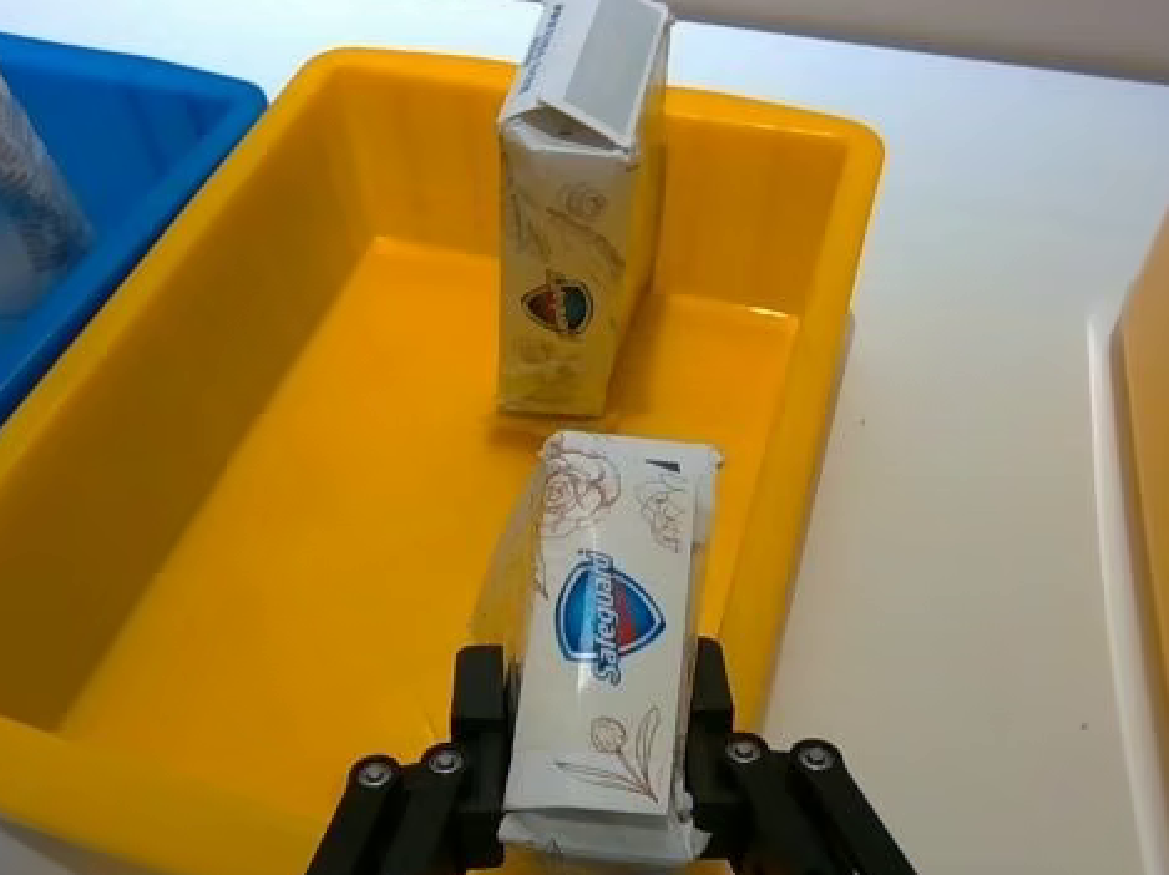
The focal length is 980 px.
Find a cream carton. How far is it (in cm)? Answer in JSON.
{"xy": [621, 507], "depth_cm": 15.6}
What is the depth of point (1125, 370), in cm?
31.7
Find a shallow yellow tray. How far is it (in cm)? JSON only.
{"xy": [193, 589], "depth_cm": 27.8}
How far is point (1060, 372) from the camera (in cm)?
31.9
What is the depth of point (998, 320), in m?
0.33
